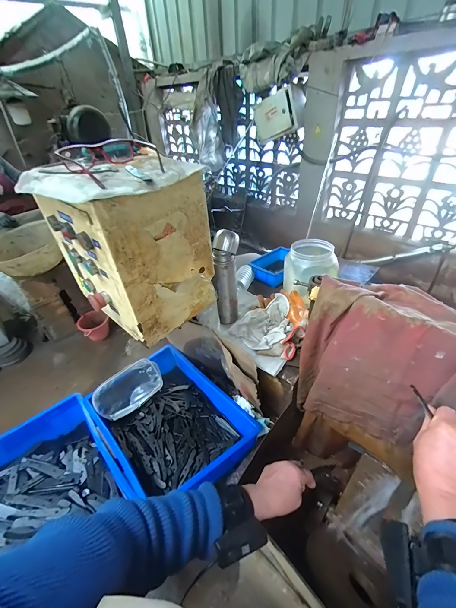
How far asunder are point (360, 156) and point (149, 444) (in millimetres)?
2398

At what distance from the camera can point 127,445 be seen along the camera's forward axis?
2.366 feet

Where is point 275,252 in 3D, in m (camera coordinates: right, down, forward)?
(0.184, -0.201, 1.053)

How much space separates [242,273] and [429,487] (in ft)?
2.290

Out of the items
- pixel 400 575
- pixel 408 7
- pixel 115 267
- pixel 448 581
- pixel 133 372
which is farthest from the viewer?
pixel 408 7

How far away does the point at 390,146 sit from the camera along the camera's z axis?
1.944 metres

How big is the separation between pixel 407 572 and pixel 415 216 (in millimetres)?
2330

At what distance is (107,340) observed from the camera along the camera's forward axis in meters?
2.074

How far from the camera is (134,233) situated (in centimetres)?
41.9

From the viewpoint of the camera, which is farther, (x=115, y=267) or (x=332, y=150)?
(x=332, y=150)

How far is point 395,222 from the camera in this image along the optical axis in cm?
212.5

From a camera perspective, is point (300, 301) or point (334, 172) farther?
point (334, 172)

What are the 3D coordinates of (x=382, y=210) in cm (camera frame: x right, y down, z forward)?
(123.1, -74.2, 216.0)

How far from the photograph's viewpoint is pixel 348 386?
48.9 centimetres

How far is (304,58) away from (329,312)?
2.405 m

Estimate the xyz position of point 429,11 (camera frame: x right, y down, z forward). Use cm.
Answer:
(123.6, -178.9, 165.9)

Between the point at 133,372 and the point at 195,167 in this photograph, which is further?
the point at 133,372

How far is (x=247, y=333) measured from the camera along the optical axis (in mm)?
690

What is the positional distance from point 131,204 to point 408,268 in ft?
7.310

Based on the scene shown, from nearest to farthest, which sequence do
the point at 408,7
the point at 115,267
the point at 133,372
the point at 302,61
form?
the point at 115,267 → the point at 133,372 → the point at 408,7 → the point at 302,61

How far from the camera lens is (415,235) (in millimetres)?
2068

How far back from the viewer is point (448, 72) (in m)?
1.594

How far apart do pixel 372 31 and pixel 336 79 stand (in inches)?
11.27
